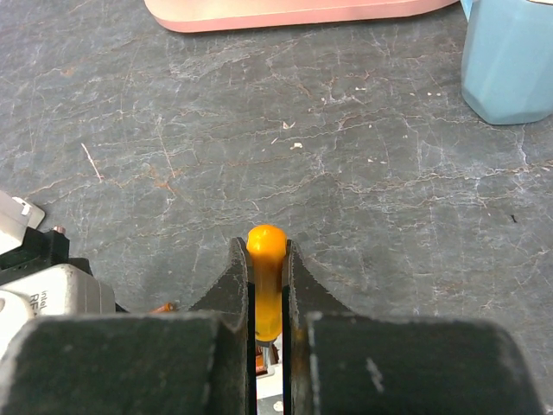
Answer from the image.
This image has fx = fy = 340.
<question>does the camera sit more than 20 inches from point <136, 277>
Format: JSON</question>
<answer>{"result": false}</answer>
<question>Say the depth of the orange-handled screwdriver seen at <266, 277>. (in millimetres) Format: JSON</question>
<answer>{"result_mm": 128}</answer>
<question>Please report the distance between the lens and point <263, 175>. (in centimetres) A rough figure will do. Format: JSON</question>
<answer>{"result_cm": 30}</answer>
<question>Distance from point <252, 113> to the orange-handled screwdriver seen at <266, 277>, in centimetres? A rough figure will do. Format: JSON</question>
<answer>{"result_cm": 23}</answer>
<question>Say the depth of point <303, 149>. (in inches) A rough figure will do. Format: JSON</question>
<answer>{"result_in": 12}</answer>
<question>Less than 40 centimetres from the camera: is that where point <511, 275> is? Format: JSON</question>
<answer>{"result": true}</answer>
